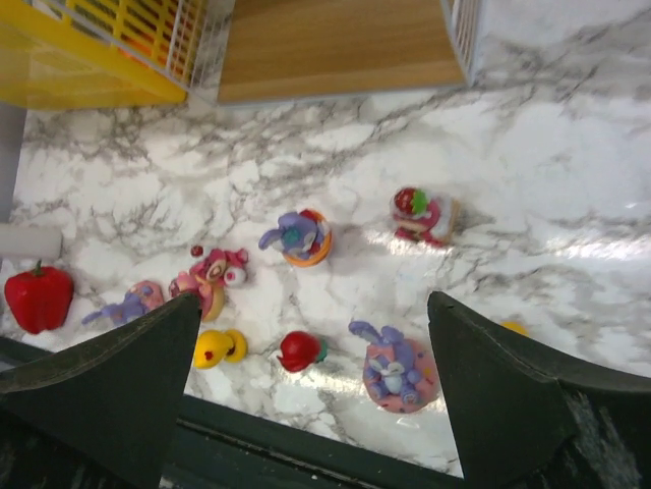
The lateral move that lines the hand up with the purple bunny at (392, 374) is 56 millimetres right.
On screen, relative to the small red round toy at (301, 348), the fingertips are higher.
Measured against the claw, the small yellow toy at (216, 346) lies left.
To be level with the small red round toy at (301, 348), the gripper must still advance 74 millimetres.
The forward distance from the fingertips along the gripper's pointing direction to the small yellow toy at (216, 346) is 96 millimetres.
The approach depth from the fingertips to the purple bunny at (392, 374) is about 43 millimetres.
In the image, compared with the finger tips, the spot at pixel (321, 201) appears higher.
